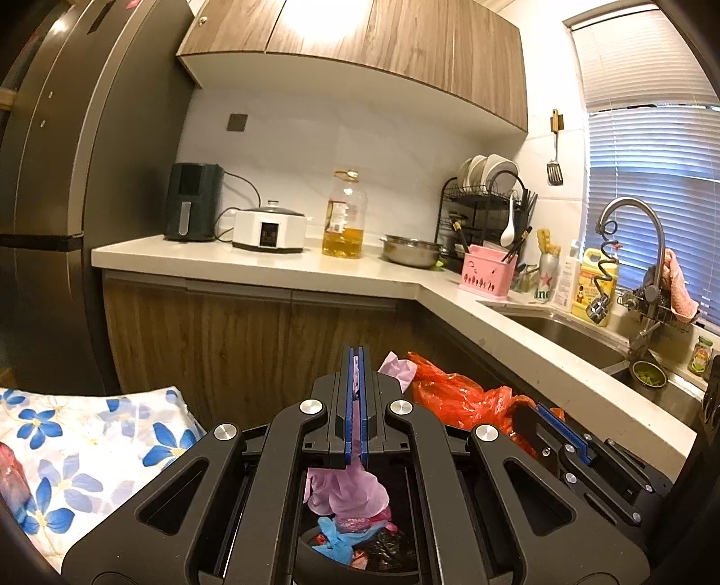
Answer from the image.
Query: Is the oil bottle at (344,216) nearer the camera than the pale L-shaped tabletop at (279,266) is? Return a boolean.
Result: False
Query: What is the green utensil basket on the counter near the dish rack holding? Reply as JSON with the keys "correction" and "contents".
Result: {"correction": "The utensil basket is pink, not green.", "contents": "several upright utensils"}
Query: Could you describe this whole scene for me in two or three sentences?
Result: A robot gripper reaches into a home kitchen, with a bin holding crumpled bags below its jaws and a red plastic bag beside it. Beyond it, a pale counter runs along wood-look cabinets and turns toward a sink under a window with blinds. A tall dark fridge stands on the left, near a surface covered with a blue-flowered cloth.
Query: Camera-to-point at (528,349) range? No need to be exact. Don't use digits.
Result: Thirty-four centimetres.
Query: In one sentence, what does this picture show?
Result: It shows a dark robot gripper in a kitchen, positioned over a bin of crumpled plastic bags in front of a pale counter with appliances and a sink.
Query: Is the point at (304,308) more in the foreground than the white cooker at (269,229)? Return a boolean.
Result: True
Query: Camera distance of the pink utensil basket at (488,269)? No need to be exact. Don't use digits.
Result: Seventy-one centimetres.
